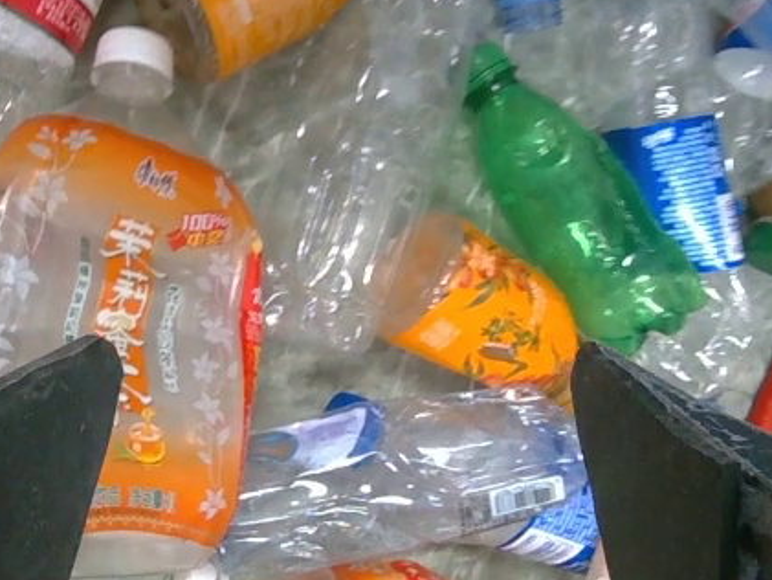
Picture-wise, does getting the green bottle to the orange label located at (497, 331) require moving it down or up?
down

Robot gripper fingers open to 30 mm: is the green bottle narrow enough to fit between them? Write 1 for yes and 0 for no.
0

